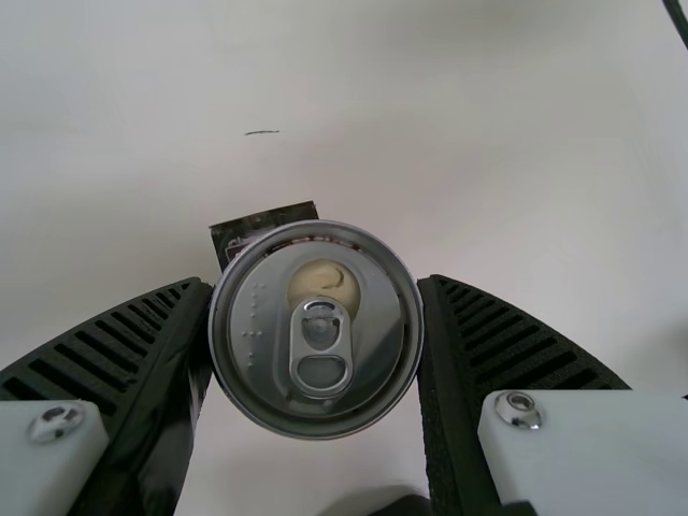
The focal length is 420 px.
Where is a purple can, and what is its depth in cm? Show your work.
Location: (258, 355)
Edges: (316, 220), (316, 439)
Size in pixels = 439 − 220 = 219 px
Actual size ≈ 5.6 cm
Distance = focal length × actual size / size in pixels = 420 × 5.6 / 219 = 10.7 cm
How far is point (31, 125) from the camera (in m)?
0.263
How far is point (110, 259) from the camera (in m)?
0.256
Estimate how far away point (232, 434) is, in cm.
24.8
